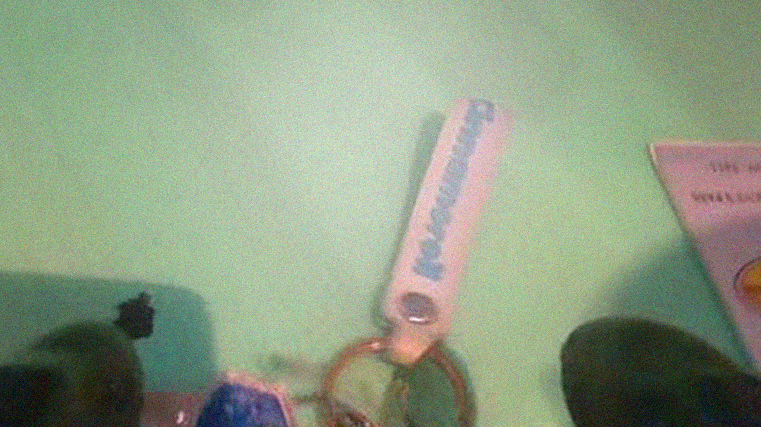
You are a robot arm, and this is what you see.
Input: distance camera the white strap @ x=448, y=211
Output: 7.0 inches
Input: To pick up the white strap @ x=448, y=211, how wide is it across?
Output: 0.6 inches
